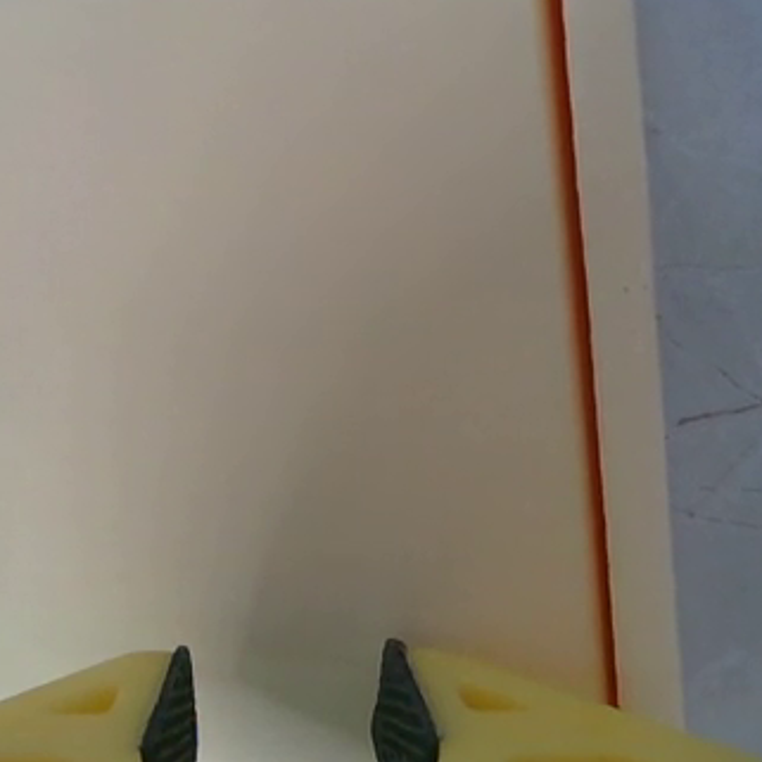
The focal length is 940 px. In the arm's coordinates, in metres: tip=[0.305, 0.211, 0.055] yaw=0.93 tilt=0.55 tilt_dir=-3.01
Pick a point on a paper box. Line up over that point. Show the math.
Paper box: at (72, 369)
Where the gripper would land: (305, 681)
Offset right in the image ≈ -0.027 m
Offset up in the image ≈ 0.032 m
Image right, in the arm's axes = (cos(yaw), sin(yaw)) = (cos(0.93), sin(0.93)) = (0.598, 0.802)
Image up, in the arm's axes = (-sin(yaw), cos(yaw)) = (-0.802, 0.598)
Move = offset right × image right + offset up × image up = -0.027 × (0.598, 0.802) + 0.032 × (-0.802, 0.598) = (-0.042, -0.003) m
New position = tip + move = (0.305, 0.211) + (-0.042, -0.003) = (0.263, 0.208) m
Length of the move = √((-0.042)² + (-0.003)²) = 0.042 m
Lined up already (within 0.02 m)? 0.042 ≥ 0.02, so no
